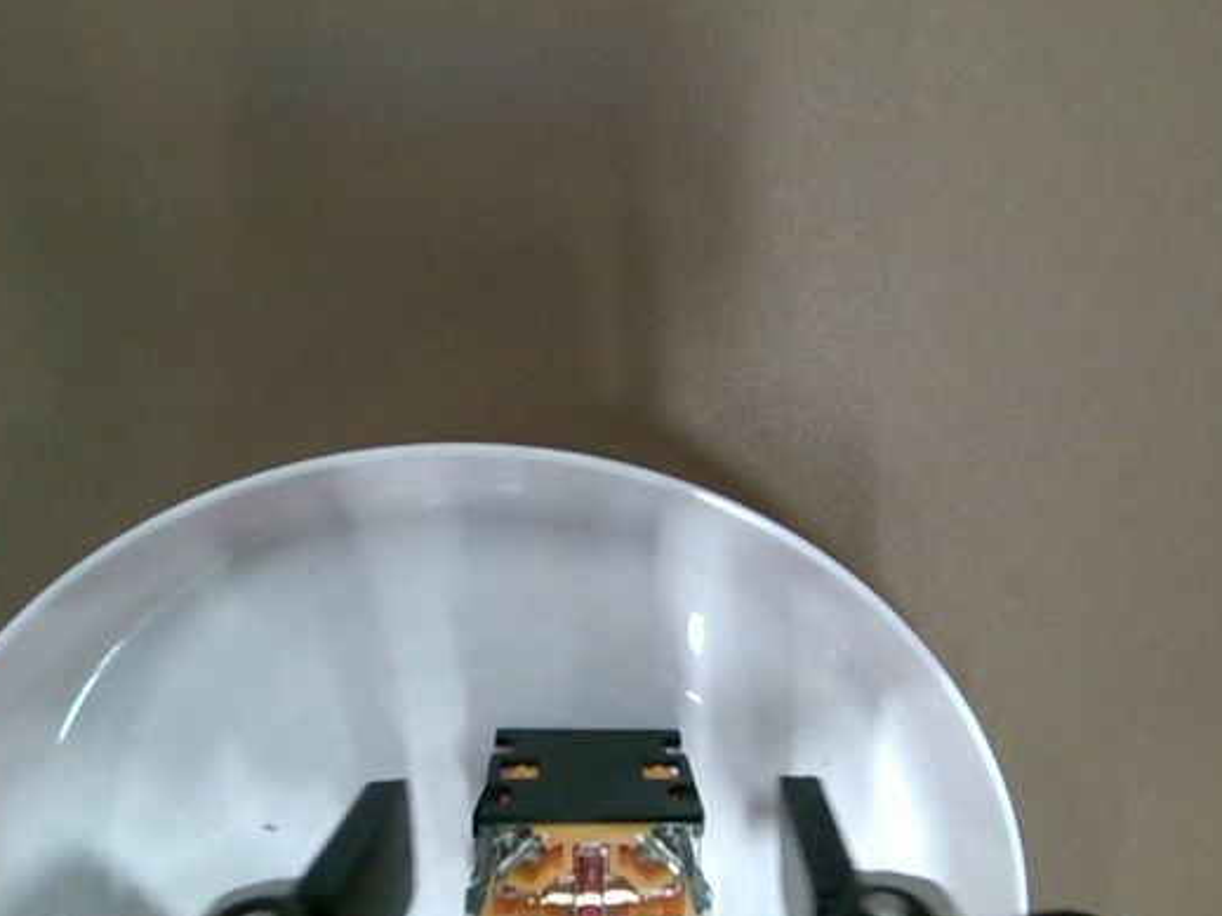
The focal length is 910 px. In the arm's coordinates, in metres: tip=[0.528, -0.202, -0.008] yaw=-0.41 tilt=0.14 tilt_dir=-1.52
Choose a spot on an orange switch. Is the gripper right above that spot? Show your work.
Orange switch: pixel (589, 860)
Where the gripper would land: (593, 815)
Offset right in the image ≈ -0.001 m
Offset up in the image ≈ 0.012 m (measured parallel to the ground, though from here the point appears below the landing spot)
Image right, in the arm's axes = (cos(yaw), sin(yaw)) = (cos(-0.41), sin(-0.41)) = (0.917, -0.399)
Image up, in the arm's axes = (-sin(yaw), cos(yaw)) = (0.399, 0.917)
Move = offset right · image right + offset up · image up = -0.001 · (0.917, -0.399) + 0.012 · (0.399, 0.917) = (0.004, 0.011) m
New position = tip + move = (0.528, -0.202) + (0.004, 0.011) = (0.532, -0.191) m
Distance to move = √(0.004² + 0.011²) = 0.012 m
Lined up (within 0.02 m)? 0.012 < 0.02, so yes
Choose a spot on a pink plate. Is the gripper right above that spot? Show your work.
Pink plate: pixel (175, 625)
Where the gripper would land: (593, 815)
Offset right in the image ≈ -0.065 m
Offset up in the image ≈ 0.042 m
Image right, in the arm's axes = (cos(yaw), sin(yaw)) = (cos(-0.41), sin(-0.41)) = (0.917, -0.399)
Image up, in the arm's axes = (-sin(yaw), cos(yaw)) = (0.399, 0.917)
Move = offset right · image right + offset up · image up = -0.065 · (0.917, -0.399) + 0.042 · (0.399, 0.917) = (-0.043, 0.064) m
New position = tip + move = (0.528, -0.202) + (-0.043, 0.064) = (0.485, -0.138) m
Distance to move = √((-0.043)² + 0.064²) = 0.077 m
Lined up (within 0.02 m)? 0.077 ≥ 0.02, so no
